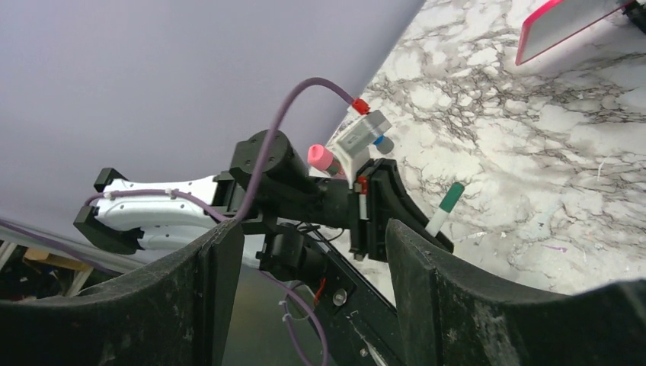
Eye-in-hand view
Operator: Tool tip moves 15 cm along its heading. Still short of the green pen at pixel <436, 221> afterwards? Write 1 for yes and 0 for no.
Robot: 0
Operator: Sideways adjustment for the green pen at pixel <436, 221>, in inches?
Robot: Right by 4.7 in.
